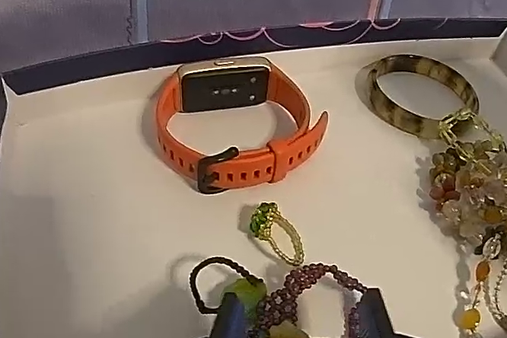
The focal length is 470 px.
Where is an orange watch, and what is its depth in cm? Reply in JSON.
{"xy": [212, 85], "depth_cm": 20.5}
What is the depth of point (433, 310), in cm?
16.2
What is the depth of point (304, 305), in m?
0.158
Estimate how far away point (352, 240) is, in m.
0.179
